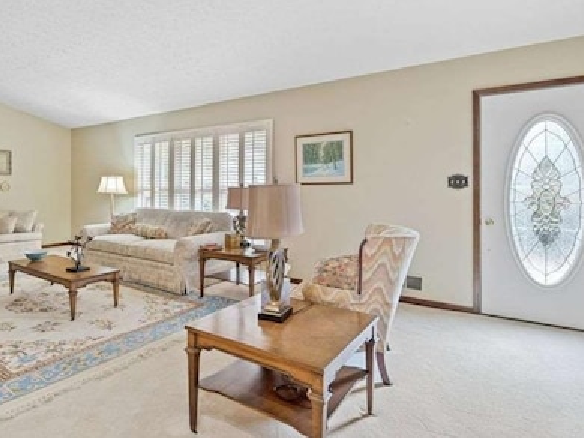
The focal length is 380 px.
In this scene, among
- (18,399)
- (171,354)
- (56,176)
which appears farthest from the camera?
(56,176)

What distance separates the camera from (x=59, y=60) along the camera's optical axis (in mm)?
4370

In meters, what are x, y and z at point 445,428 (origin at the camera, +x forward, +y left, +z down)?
(2.16, -0.75, 1.06)

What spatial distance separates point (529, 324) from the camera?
12.5 ft

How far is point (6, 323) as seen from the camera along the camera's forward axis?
310 centimetres

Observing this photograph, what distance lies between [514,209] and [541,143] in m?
0.62

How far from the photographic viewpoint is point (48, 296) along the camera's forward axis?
12.7ft

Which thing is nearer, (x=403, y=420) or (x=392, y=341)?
(x=403, y=420)

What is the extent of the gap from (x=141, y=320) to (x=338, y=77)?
3392 mm

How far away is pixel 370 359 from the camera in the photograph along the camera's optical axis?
7.19ft

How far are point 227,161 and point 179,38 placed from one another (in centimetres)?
197

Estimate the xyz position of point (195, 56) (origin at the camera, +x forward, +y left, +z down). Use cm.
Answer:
(409, 110, -184)

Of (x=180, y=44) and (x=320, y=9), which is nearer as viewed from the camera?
(x=320, y=9)

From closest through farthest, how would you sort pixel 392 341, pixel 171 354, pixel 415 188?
pixel 171 354 < pixel 392 341 < pixel 415 188

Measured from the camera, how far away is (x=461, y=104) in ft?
13.0

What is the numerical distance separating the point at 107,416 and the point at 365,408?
1.41 metres

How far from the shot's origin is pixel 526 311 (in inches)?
152

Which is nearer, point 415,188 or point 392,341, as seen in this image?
point 392,341

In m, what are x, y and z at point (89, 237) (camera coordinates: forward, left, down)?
(5.41, 3.09, 0.28)

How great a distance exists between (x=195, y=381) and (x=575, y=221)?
3445 mm

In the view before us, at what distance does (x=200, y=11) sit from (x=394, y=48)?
187 cm

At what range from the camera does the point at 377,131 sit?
4.37 meters

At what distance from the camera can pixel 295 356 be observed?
1.62 m
